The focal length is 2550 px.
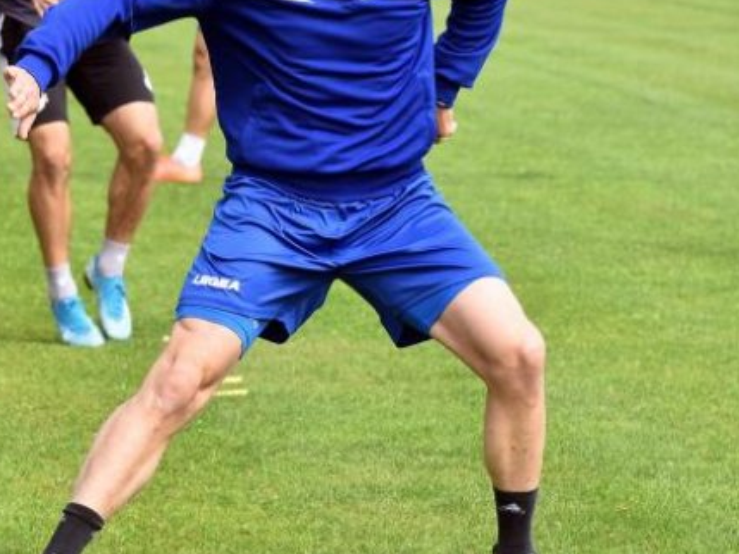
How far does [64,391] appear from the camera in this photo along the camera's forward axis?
898 centimetres

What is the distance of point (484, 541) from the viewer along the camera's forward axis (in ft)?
23.3

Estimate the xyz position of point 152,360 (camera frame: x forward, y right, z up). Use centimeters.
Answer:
(953, -81, -31)

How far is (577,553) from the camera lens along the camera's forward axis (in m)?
6.97

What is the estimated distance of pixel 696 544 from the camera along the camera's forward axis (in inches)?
278

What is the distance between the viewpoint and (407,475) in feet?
25.6

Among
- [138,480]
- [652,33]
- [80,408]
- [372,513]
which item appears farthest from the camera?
[652,33]

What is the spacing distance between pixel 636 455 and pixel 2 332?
9.98 ft

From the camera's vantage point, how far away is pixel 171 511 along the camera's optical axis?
735 centimetres

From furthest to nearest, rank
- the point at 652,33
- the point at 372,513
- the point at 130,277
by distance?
the point at 652,33
the point at 130,277
the point at 372,513

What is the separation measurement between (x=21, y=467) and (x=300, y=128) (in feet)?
6.62

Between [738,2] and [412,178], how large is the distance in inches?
834

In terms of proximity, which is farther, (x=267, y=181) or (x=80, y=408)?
(x=80, y=408)

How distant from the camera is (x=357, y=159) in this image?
250 inches

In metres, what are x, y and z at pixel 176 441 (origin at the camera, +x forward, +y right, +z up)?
(8.27, -0.63, -0.53)

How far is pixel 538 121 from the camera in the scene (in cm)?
1714

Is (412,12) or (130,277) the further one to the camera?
(130,277)

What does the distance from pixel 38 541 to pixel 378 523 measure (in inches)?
37.8

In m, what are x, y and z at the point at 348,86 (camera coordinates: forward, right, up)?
(6.34, -0.05, 0.47)

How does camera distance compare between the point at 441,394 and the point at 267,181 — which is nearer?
the point at 267,181

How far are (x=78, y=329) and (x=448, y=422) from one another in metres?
1.93

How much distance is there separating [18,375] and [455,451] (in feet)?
6.25

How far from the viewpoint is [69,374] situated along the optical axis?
9285mm
